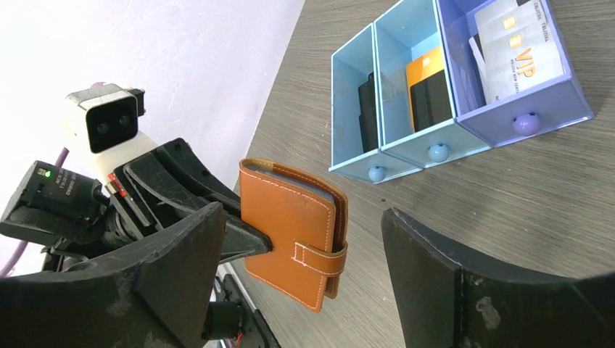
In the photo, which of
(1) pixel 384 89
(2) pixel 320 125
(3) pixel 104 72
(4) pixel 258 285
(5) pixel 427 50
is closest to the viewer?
(1) pixel 384 89

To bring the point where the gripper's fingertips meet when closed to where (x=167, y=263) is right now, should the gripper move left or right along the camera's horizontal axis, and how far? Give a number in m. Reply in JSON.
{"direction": "left", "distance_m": 0.037}

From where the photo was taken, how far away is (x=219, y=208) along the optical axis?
0.457ft

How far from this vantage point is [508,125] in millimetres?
257

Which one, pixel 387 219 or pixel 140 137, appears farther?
pixel 140 137

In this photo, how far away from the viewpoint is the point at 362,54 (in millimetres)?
408

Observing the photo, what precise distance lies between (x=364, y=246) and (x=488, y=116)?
214 mm

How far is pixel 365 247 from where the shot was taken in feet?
1.278

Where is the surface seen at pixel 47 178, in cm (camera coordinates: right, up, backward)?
(-21.9, -0.3, -25.9)

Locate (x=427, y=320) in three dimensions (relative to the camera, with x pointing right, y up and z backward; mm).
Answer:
(35, -44, -93)

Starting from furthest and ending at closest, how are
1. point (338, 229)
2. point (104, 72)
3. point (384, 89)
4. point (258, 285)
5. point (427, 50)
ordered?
point (104, 72) > point (258, 285) > point (427, 50) > point (384, 89) > point (338, 229)

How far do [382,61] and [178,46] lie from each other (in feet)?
1.572

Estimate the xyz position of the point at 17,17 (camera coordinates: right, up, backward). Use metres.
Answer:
(-0.478, 0.259, -0.512)

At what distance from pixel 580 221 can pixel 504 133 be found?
3.43 inches

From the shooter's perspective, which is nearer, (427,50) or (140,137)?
(140,137)

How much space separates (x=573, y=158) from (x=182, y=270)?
29.4 centimetres

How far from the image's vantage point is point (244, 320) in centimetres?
54.3

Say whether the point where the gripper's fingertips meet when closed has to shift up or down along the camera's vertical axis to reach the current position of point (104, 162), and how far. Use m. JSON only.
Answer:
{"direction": "up", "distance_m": 0.026}

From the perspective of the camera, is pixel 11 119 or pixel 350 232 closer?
pixel 350 232

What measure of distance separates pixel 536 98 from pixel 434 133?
0.246 feet

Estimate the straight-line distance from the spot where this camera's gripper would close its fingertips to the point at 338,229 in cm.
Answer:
5.6

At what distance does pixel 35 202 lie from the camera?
0.248 m

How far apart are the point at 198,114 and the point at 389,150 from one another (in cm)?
53.1

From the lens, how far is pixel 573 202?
0.241 m

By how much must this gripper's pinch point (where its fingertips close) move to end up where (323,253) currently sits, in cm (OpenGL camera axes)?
(1.2, -3.3, -5.1)

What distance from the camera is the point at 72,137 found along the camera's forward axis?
0.234 meters

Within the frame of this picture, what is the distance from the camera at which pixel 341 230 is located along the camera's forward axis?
0.653ft
